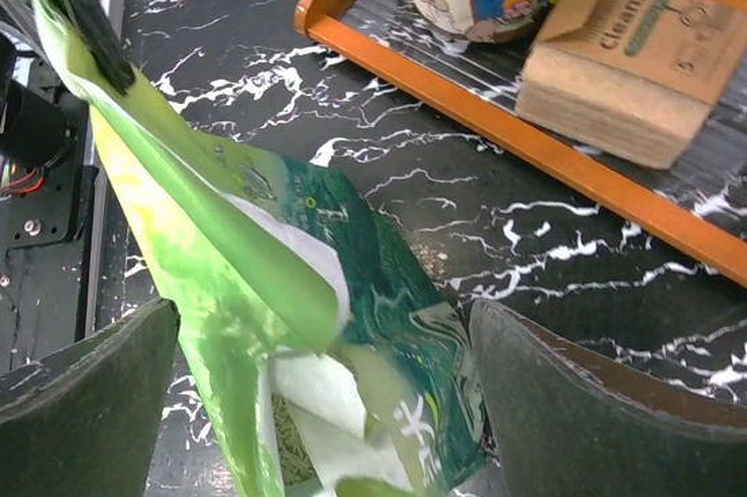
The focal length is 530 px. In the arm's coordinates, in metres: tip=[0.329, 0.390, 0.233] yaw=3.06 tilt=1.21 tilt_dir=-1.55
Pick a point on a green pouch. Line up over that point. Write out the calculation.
Green pouch: pixel (280, 286)
Where the gripper would land: (325, 315)
Error right in the image ≈ -0.008 m
Error up in the image ≈ 0.005 m
Image right, in the arm's axes = (cos(yaw), sin(yaw)) = (cos(3.06), sin(3.06)) = (-0.997, 0.082)
Image up, in the arm's axes = (-sin(yaw), cos(yaw)) = (-0.082, -0.997)
Move = error right · image right + error up · image up = -0.008 · (-0.997, 0.082) + 0.005 · (-0.082, -0.997) = (0.008, -0.006) m
Target = tip + move = (0.329, 0.390) + (0.008, -0.006) = (0.337, 0.384) m
Length of the move = √(0.008² + (-0.006)²) = 0.010 m
Lined up before moving (within 0.02 m)? 0.010 < 0.02, so yes
